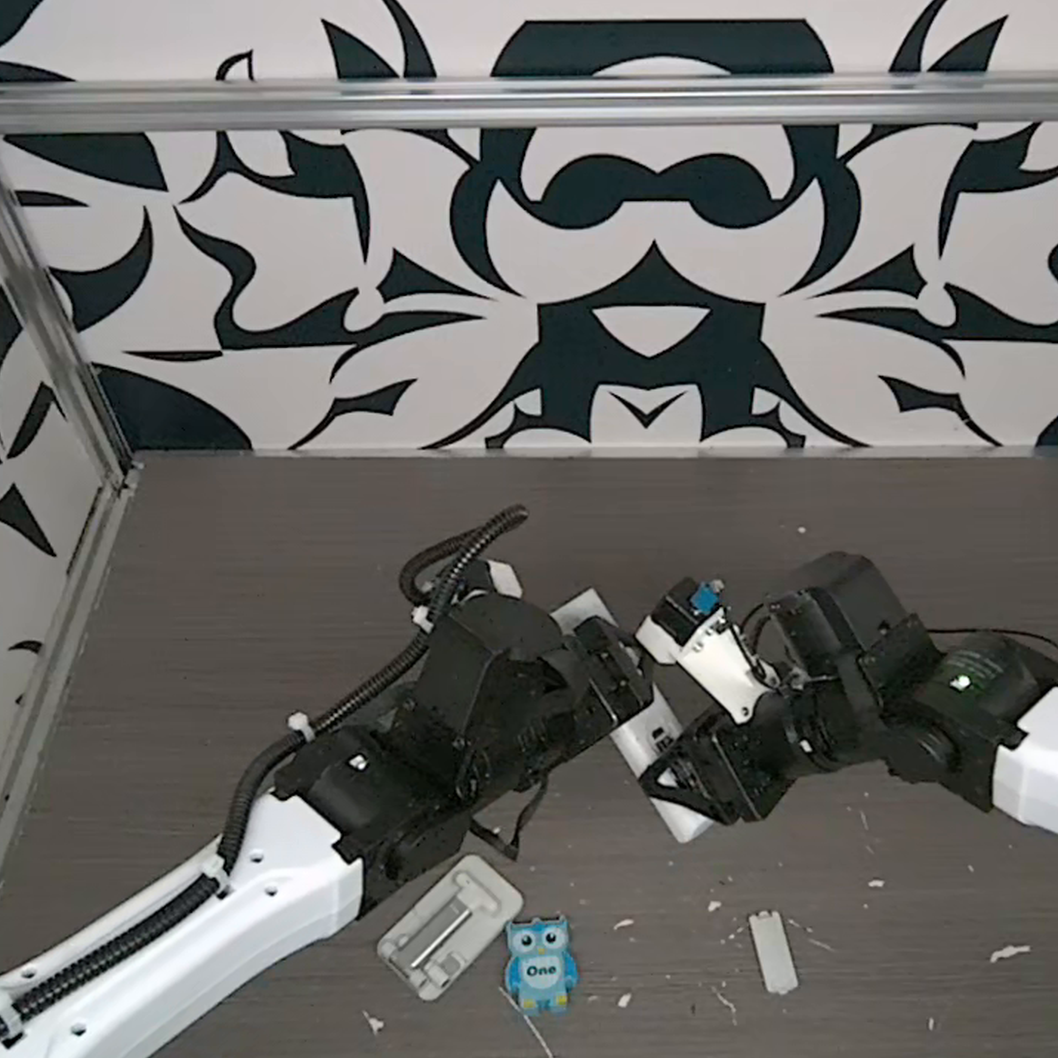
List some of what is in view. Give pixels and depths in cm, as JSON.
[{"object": "white battery cover", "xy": [449, 928], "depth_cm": 87.7}, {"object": "blue owl toy", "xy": [542, 968], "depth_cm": 85.7}]
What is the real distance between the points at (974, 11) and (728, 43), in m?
0.197
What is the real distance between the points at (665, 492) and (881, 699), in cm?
65.1
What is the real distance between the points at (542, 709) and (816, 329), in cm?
64.4
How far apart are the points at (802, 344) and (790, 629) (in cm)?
60.0
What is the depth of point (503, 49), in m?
0.935
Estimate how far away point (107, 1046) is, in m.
0.454
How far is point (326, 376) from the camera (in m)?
1.194
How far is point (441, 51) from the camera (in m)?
0.936
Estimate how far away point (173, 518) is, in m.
1.241
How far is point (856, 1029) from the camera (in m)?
0.850
